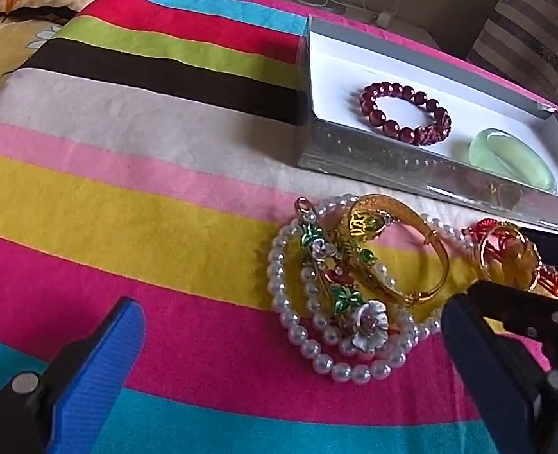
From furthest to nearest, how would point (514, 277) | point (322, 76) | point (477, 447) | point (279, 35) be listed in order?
point (279, 35) → point (322, 76) → point (514, 277) → point (477, 447)

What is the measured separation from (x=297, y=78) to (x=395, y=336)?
20.9 centimetres

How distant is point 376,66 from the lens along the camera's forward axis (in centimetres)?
32.6

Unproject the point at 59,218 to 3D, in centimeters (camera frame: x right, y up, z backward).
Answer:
(-9.6, 0.2, -15.5)

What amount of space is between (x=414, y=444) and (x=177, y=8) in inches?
15.01

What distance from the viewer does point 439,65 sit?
326 mm

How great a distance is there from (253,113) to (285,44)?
12.6cm

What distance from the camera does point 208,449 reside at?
114 mm

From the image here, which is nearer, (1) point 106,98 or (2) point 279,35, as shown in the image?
(1) point 106,98

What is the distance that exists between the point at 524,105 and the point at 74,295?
0.42 meters

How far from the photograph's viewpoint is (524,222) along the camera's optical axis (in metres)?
0.24

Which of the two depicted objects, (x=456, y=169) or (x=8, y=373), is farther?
(x=456, y=169)

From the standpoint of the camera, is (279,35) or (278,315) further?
(279,35)

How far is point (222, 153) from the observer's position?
208mm

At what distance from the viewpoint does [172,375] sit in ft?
0.42

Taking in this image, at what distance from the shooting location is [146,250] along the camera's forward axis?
0.516ft

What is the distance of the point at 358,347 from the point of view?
142 mm

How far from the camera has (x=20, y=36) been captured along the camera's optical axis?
1.779ft

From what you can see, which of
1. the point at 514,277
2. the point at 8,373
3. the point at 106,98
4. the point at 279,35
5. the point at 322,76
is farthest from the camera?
the point at 279,35

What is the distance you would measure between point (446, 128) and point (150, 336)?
0.802 feet

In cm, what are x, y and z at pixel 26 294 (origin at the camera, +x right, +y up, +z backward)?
(-9.7, -2.8, -12.9)

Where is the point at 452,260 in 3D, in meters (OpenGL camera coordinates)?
(0.091, -0.019, -0.195)
